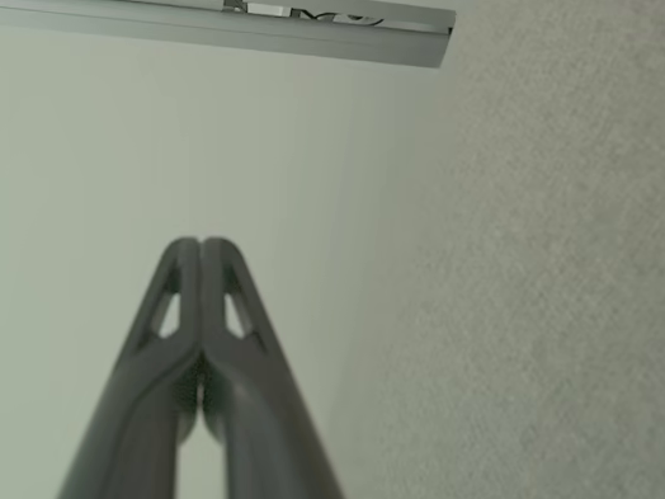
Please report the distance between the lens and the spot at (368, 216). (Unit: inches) 32.6
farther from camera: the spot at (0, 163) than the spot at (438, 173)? yes
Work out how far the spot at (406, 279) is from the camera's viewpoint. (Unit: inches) 16.2
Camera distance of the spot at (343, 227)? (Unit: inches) 32.9
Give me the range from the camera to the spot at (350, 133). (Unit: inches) 29.6
